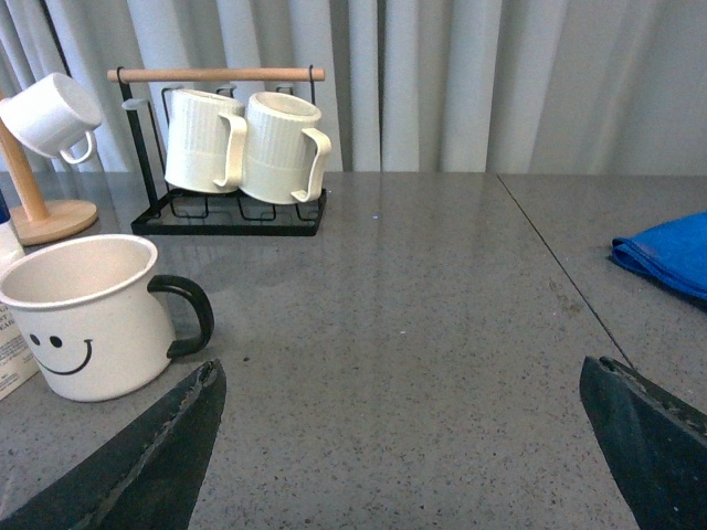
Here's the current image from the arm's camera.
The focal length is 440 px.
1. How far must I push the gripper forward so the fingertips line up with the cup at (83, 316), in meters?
0.124 m
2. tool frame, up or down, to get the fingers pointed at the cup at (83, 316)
Down
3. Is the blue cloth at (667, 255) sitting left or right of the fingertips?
Right
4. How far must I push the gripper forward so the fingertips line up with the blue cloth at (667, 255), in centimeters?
28.5 cm
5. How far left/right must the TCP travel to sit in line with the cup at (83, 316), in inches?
6.3 in left
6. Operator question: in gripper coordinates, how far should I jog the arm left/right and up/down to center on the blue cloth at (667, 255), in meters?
0.284 m right, then 0.122 m down
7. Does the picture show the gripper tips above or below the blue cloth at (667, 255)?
Below
